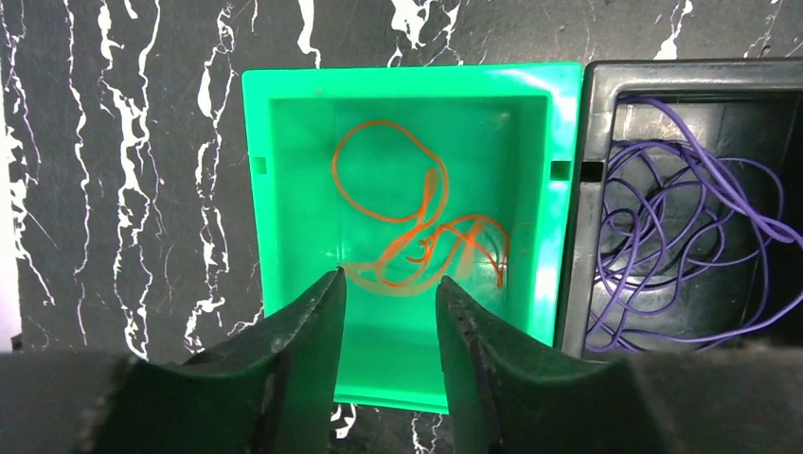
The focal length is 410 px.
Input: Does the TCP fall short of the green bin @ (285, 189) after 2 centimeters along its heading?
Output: Yes.
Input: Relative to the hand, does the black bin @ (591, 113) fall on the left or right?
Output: Right.
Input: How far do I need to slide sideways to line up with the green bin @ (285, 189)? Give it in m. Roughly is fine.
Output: Left 0.04 meters.
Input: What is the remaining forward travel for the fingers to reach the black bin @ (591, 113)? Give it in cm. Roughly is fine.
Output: Approx. 3 centimeters.
